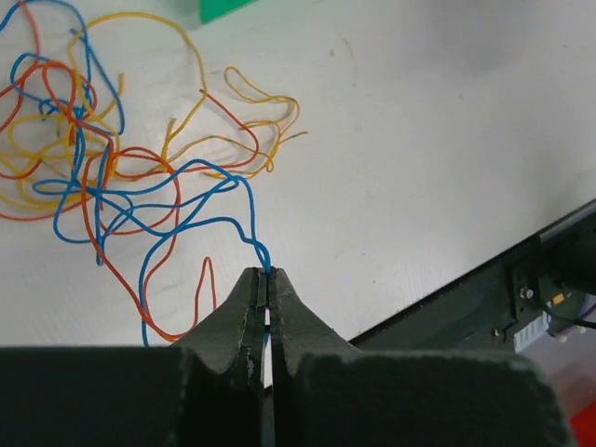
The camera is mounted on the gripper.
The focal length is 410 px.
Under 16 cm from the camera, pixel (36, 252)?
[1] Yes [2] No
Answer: [2] No
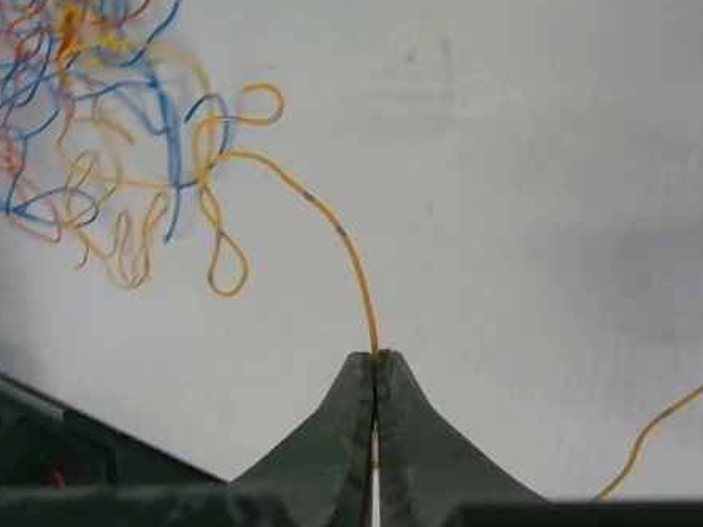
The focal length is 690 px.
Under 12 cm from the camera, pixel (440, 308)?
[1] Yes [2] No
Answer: [2] No
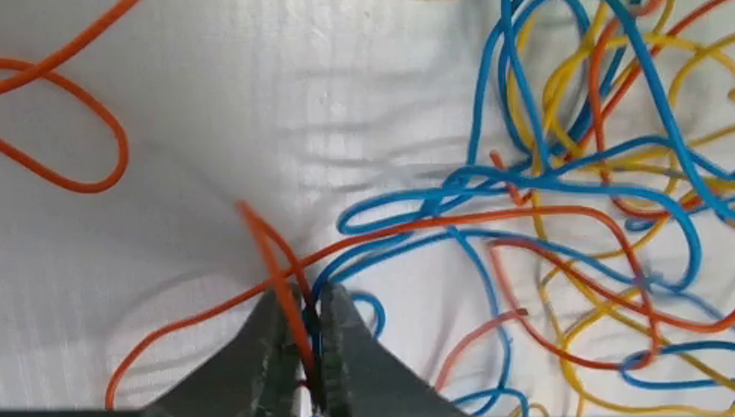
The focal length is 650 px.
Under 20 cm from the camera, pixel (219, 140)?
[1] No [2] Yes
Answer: [2] Yes
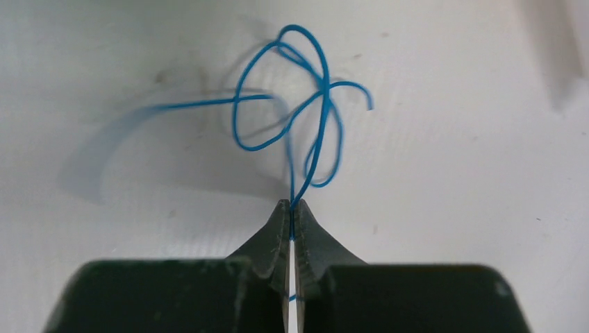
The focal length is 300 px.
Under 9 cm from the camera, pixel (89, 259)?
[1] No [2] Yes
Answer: [1] No
